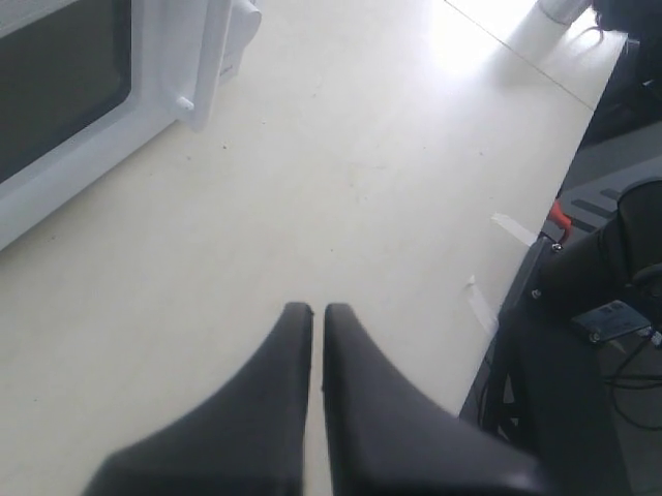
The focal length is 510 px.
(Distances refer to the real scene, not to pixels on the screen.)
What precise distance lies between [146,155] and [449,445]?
18.64 inches

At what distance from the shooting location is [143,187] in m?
0.469

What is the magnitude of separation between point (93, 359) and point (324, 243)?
0.724 feet

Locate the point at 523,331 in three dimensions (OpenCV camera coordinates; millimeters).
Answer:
(192, 105, 505)

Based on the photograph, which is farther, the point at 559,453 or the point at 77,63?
the point at 559,453

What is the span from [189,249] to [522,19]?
2.124 ft

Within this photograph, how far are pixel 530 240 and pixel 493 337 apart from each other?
0.448 ft

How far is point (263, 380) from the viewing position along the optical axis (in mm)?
80

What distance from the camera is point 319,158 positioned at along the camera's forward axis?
21.50 inches

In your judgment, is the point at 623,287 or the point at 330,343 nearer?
the point at 330,343

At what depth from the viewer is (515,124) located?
671 millimetres

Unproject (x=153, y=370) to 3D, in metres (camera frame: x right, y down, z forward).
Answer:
(-0.135, 0.112, 0.395)

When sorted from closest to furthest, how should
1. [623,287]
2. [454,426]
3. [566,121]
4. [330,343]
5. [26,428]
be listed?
[454,426] < [330,343] < [26,428] < [623,287] < [566,121]

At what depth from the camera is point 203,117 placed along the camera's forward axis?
0.455 m

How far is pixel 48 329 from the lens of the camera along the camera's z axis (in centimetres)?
38.9

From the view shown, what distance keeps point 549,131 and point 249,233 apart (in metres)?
0.442

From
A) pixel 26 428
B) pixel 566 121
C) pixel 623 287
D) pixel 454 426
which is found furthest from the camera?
pixel 566 121

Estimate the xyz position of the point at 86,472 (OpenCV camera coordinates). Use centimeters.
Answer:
(-16.6, 17.0, 35.2)

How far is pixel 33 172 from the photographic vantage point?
0.394 meters

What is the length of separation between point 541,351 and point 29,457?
43.9 cm

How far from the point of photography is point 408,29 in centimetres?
70.2

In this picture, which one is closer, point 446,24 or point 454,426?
point 454,426

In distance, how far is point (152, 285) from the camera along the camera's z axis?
1.401 feet
